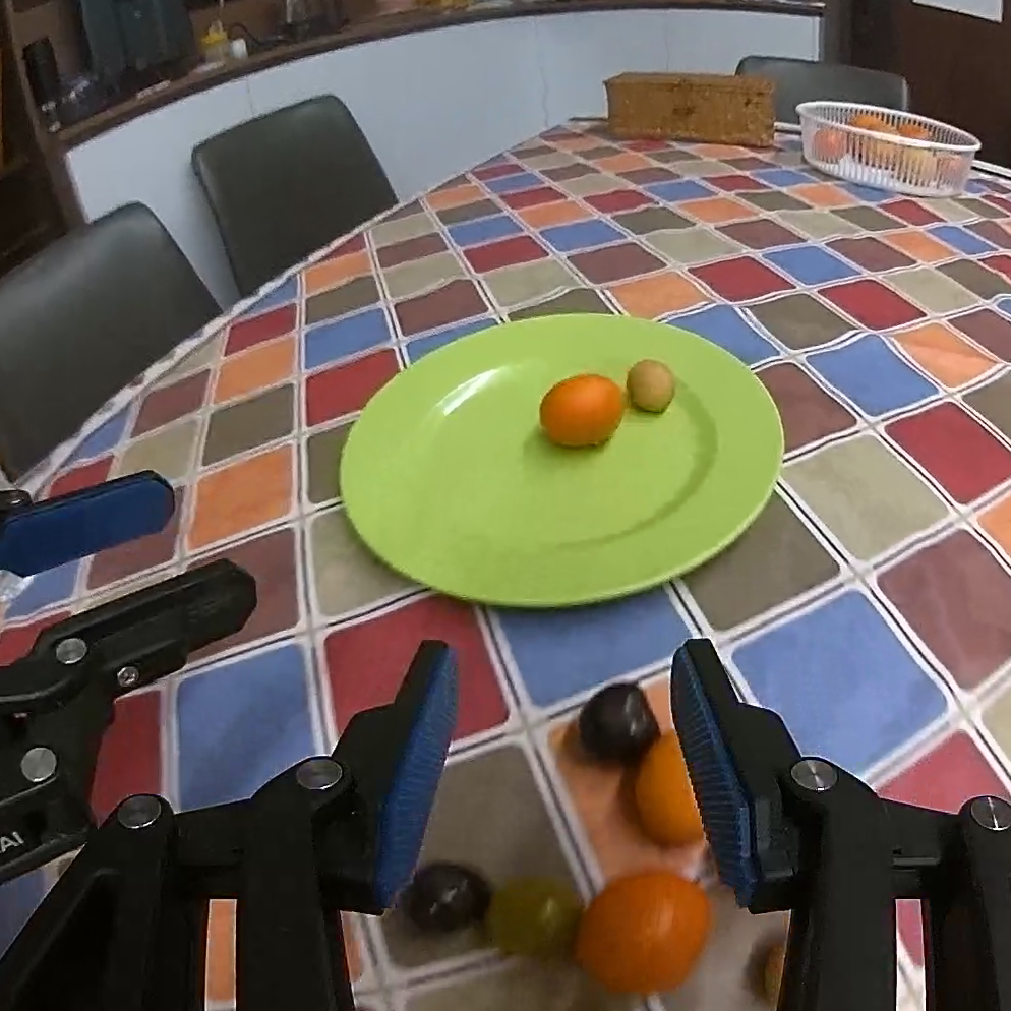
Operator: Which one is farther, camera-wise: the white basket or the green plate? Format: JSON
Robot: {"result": "white basket"}
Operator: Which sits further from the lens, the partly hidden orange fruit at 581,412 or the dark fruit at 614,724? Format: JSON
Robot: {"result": "partly hidden orange fruit"}
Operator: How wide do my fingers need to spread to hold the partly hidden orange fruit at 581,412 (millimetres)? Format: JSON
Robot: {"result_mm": 41}
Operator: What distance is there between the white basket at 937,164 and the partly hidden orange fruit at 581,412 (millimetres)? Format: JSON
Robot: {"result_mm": 642}
